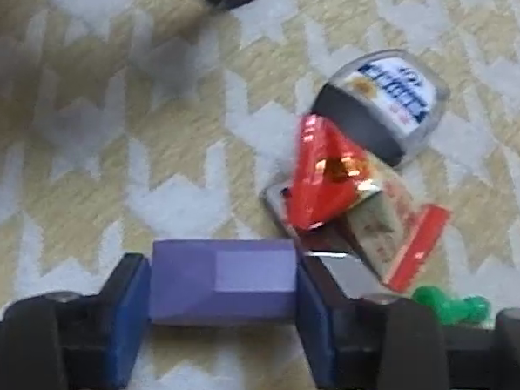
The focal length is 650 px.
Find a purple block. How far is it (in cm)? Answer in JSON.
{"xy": [202, 280], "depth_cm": 14.2}
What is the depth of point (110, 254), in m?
0.191
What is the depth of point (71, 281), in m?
0.184
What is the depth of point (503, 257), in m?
0.199
